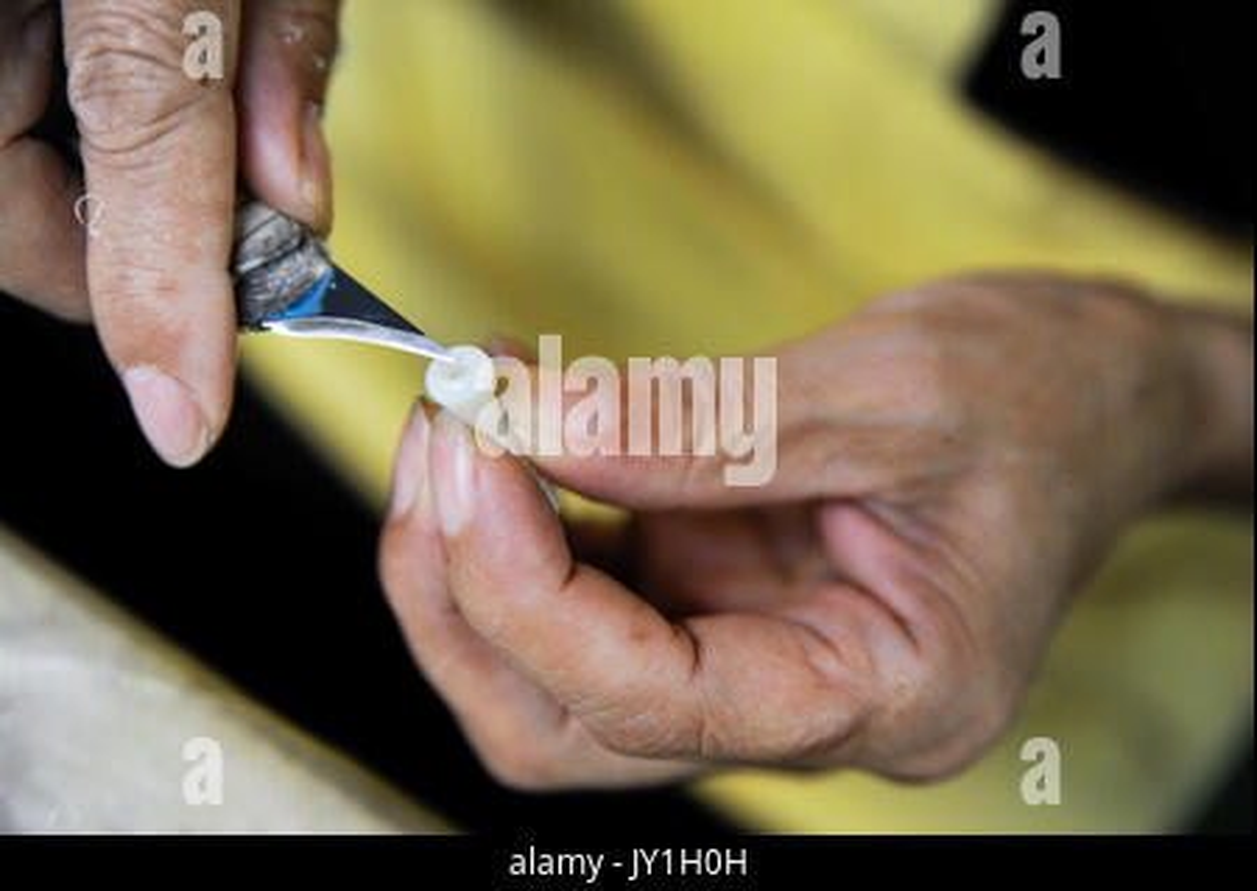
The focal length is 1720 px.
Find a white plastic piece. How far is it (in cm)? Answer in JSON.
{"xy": [479, 400], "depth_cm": 29.4}
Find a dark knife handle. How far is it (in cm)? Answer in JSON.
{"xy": [272, 263], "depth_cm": 30.0}
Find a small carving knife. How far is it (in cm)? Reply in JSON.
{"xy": [308, 289], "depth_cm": 29.9}
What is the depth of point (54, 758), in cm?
29.5
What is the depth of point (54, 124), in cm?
30.6
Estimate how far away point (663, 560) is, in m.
0.363
